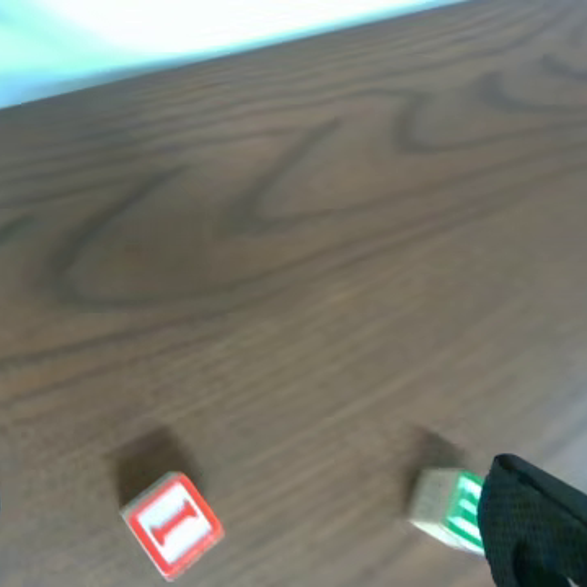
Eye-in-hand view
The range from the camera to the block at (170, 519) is 9 inches.
